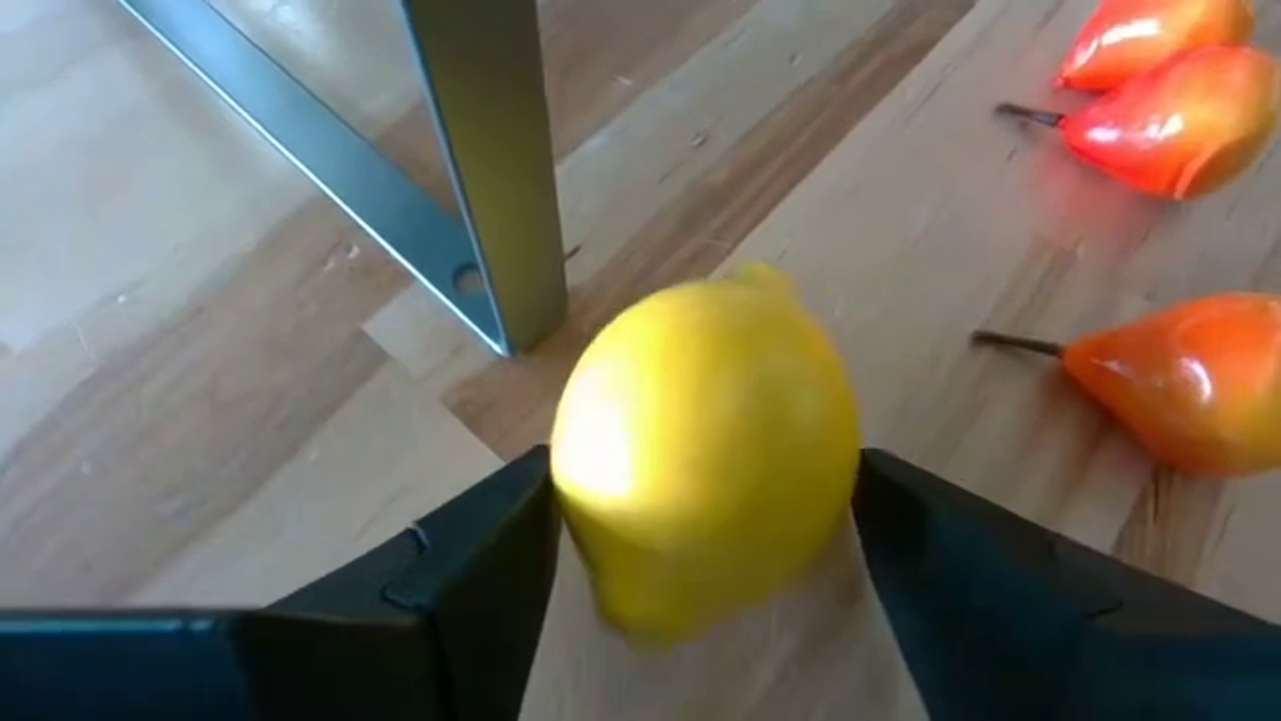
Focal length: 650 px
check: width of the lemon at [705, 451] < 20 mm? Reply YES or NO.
NO
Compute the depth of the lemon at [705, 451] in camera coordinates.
78 mm
